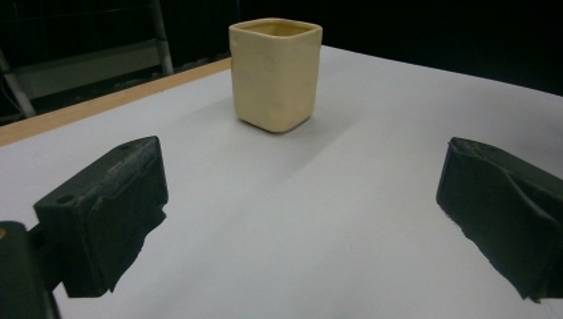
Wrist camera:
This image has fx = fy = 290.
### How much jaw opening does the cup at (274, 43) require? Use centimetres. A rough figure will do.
10 centimetres

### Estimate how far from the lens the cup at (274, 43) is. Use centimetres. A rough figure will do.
28 centimetres

